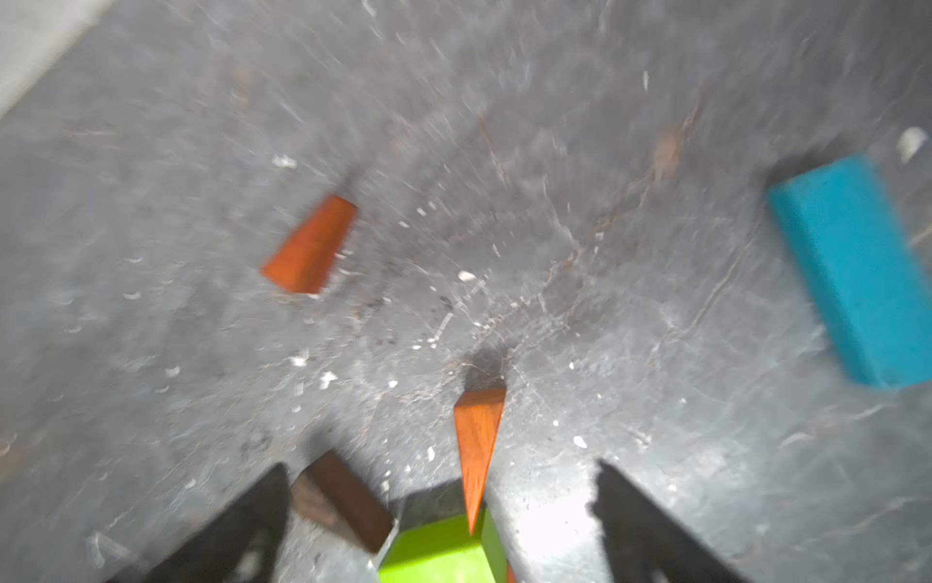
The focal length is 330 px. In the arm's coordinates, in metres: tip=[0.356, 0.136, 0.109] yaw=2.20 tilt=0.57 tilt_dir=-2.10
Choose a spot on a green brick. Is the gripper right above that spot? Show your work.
Green brick: pixel (438, 555)
Going straight down, the gripper lands at: (486, 410)
Error right in the image ≈ -0.025 m
Error up in the image ≈ -0.070 m
Image right, in the arm's axes = (cos(yaw), sin(yaw)) = (cos(2.20), sin(2.20)) = (-0.589, 0.808)
Image up, in the arm's axes = (-sin(yaw), cos(yaw)) = (-0.808, -0.589)
Move = error right × image right + error up × image up = -0.025 × (-0.589, 0.808) + (-0.070) × (-0.808, -0.589) = (0.071, 0.021) m
New position = tip + move = (0.356, 0.136) + (0.071, 0.021) = (0.427, 0.157) m
Length of the move = √(0.071² + 0.021²) = 0.074 m
Lined up (within 0.02 m)? 0.074 ≥ 0.02, so no
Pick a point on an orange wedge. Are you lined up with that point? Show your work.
Orange wedge: pixel (479, 438)
Going straight down, the gripper lands at: (486, 410)
Error right in the image ≈ -0.004 m
Error up in the image ≈ -0.013 m
Image right, in the arm's axes = (cos(yaw), sin(yaw)) = (cos(2.20), sin(2.20)) = (-0.589, 0.808)
Image up, in the arm's axes = (-sin(yaw), cos(yaw)) = (-0.808, -0.589)
Move = error right × image right + error up × image up = -0.004 × (-0.589, 0.808) + (-0.013) × (-0.808, -0.589) = (0.013, 0.004) m
New position = tip + move = (0.356, 0.136) + (0.013, 0.004) = (0.369, 0.140) m
Length of the move = √(0.013² + 0.004²) = 0.014 m
Lined up (within 0.02 m)? 0.014 < 0.02, so yes
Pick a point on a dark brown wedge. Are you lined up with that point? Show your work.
Dark brown wedge: pixel (338, 497)
Going straight down, the gripper lands at: (486, 410)
Error right in the image ≈ -0.086 m
Error up in the image ≈ -0.054 m
Image right, in the arm's axes = (cos(yaw), sin(yaw)) = (cos(2.20), sin(2.20)) = (-0.589, 0.808)
Image up, in the arm's axes = (-sin(yaw), cos(yaw)) = (-0.808, -0.589)
Move = error right × image right + error up × image up = -0.086 × (-0.589, 0.808) + (-0.054) × (-0.808, -0.589) = (0.094, -0.038) m
New position = tip + move = (0.356, 0.136) + (0.094, -0.038) = (0.450, 0.098) m
Length of the move = √(0.094² + (-0.038)²) = 0.101 m
Lined up (within 0.02 m)? 0.101 ≥ 0.02, so no
